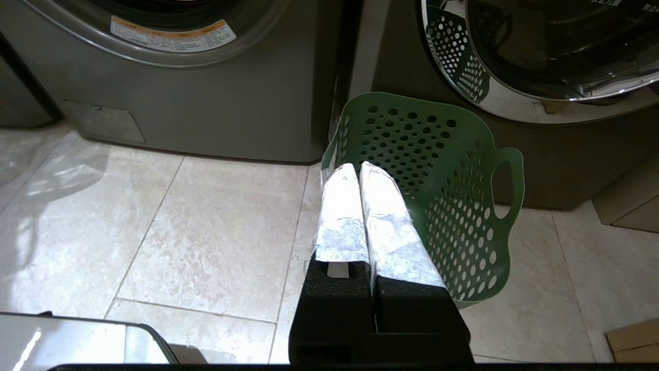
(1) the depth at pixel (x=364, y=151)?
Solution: Around 79.7 cm.
